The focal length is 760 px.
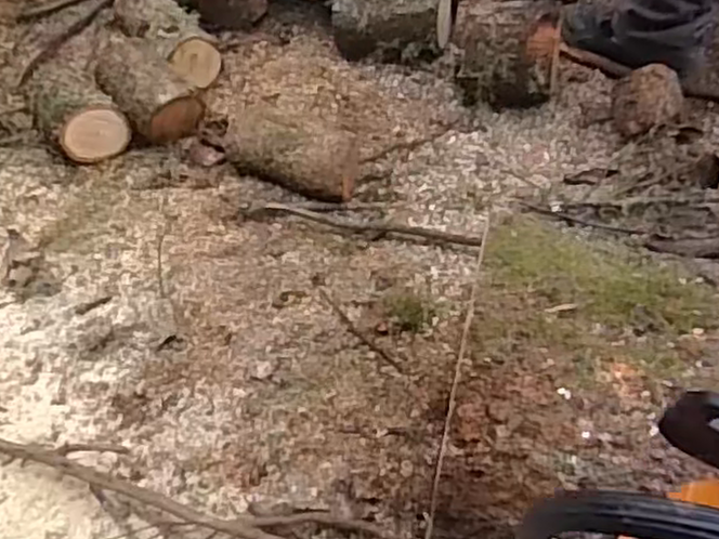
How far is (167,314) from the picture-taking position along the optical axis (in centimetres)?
113.9

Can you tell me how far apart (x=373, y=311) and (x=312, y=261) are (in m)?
0.15

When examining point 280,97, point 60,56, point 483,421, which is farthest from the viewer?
point 60,56

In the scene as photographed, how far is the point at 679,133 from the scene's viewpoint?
1.26m

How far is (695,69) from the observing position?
1.39m

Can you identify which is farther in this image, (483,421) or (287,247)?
(287,247)

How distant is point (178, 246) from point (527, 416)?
750 millimetres

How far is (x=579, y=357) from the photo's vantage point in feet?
2.14

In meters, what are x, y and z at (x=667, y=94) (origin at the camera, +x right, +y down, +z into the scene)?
(0.515, -0.292, 1.269)

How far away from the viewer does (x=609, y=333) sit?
2.198 feet

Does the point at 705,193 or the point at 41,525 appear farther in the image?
the point at 705,193

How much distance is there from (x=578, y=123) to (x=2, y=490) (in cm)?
108.9

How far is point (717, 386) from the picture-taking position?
638 mm

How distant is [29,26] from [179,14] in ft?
1.51

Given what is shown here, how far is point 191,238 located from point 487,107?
583mm

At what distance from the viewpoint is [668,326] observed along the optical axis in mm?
675

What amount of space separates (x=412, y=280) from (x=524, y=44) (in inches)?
19.28

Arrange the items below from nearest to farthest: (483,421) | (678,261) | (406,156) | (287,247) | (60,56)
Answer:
(483,421)
(678,261)
(287,247)
(406,156)
(60,56)

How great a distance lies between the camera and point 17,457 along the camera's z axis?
98.0cm

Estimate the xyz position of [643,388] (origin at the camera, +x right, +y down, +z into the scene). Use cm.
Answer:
(24.0, 10.0, 64.2)

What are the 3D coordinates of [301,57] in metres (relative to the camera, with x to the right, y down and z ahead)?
(-0.122, -0.446, 1.601)

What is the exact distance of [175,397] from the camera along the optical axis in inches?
40.34

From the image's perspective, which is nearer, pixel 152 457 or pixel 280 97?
pixel 152 457
